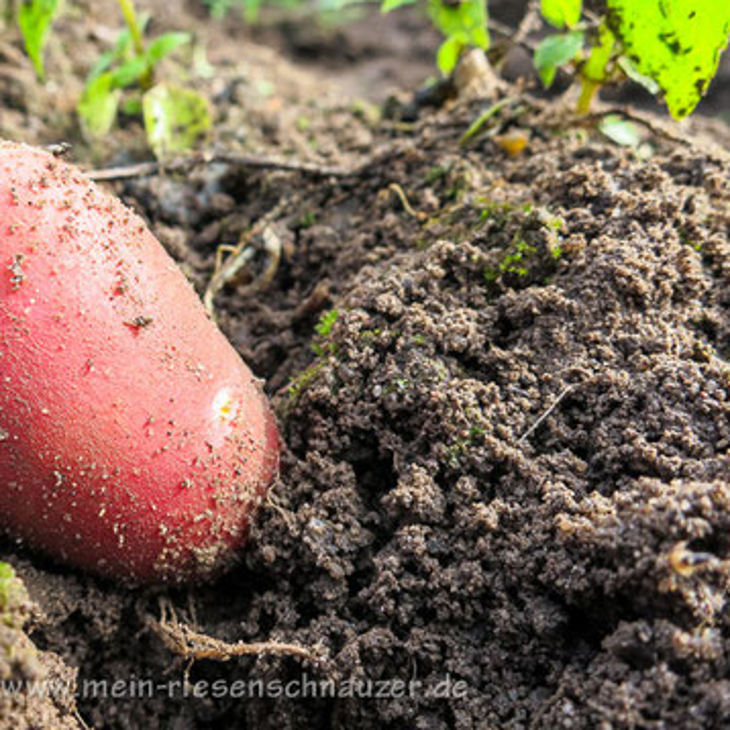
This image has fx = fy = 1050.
The real-world length of the root fragment at [217, 647] comes to approximately 33 mm.
The camera is separated from the root fragment at [217, 647] by 195 mm.
The distance between the lens and the plant stem at [596, 70] is 236 mm.
Weighing the red potato against the green leaf at [43, 9] for camera distance, the nearer is the red potato.
